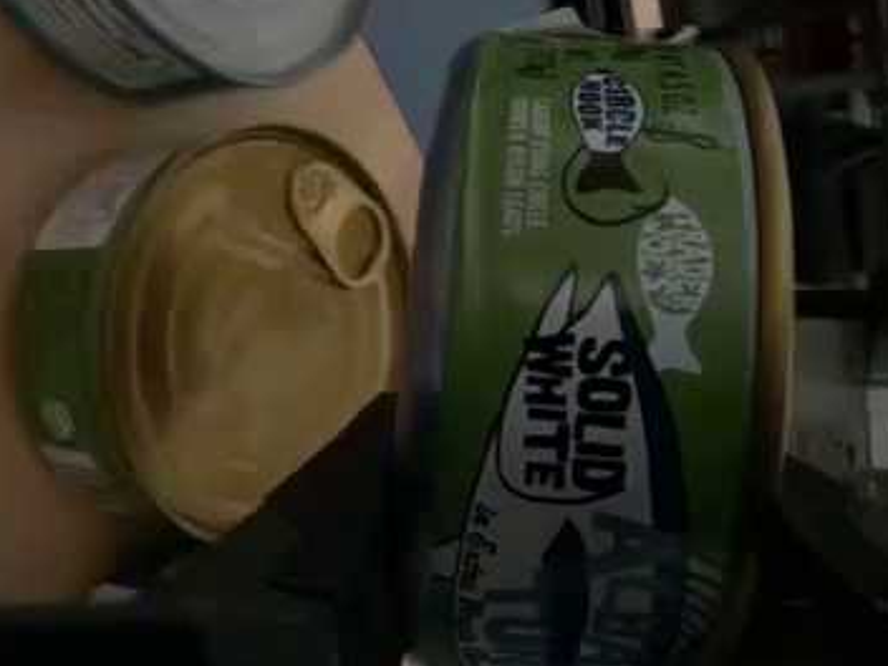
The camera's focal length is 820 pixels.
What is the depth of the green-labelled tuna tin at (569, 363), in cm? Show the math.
Actual size ≈ 3.6 cm
Edge pixels: (412, 348), (786, 385)
Size in pixels = sqrt((786 - 412)^2 + (385 - 348)^2) = 376 px
Distance = focal length * actual size / size in pixels = 820 * 3.6 / 376 = 7.9 cm
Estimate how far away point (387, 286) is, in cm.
19.2
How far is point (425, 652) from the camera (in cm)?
8.8
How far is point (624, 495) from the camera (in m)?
0.078
